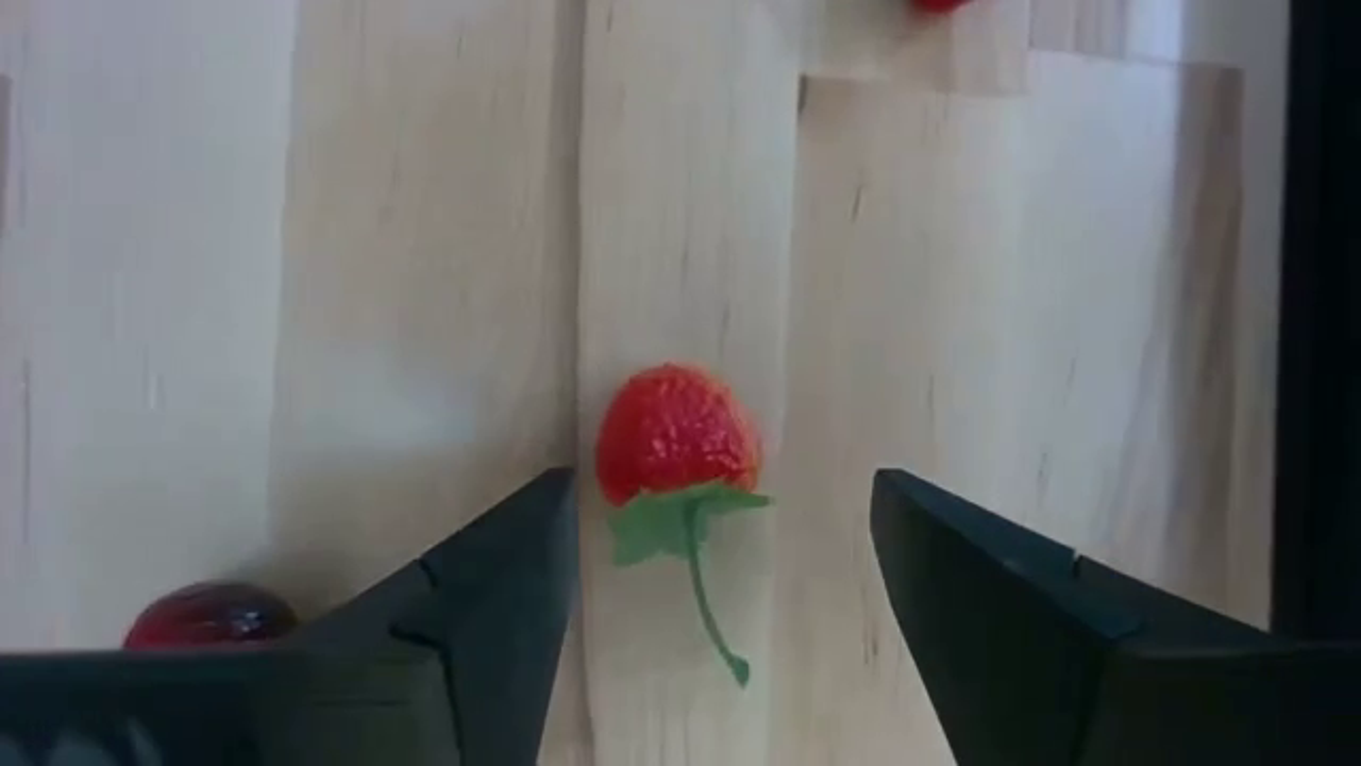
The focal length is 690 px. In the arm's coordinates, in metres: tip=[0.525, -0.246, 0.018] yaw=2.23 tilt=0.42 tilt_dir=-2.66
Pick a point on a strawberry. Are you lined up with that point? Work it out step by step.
Strawberry: pixel (679, 435)
Spot straight below the gripper: (740, 493)
Gap right in the image ≈ -0.010 m
Gap up in the image ≈ 0.009 m
Image right, in the arm's axes = (cos(yaw), sin(yaw)) = (cos(2.23), sin(2.23)) = (-0.612, 0.790)
Image up, in the arm's axes = (-sin(yaw), cos(yaw)) = (-0.790, -0.612)
Move = gap right × image right + gap up × image up = -0.010 × (-0.612, 0.790) + 0.009 × (-0.790, -0.612) = (-0.001, -0.013) m
New position = tip + move = (0.525, -0.246) + (-0.001, -0.013) = (0.524, -0.259) m
Distance to move = √((-0.001)² + (-0.013)²) = 0.013 m
Lined up (within 0.02 m)? 0.013 < 0.02, so yes
